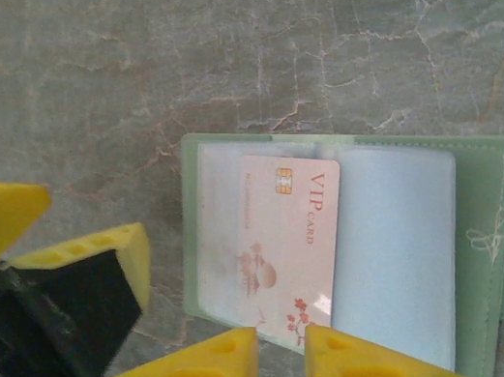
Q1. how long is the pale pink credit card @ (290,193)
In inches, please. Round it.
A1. I'd guess 4 in.

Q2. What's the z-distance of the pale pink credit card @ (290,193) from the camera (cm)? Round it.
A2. It's roughly 17 cm from the lens.

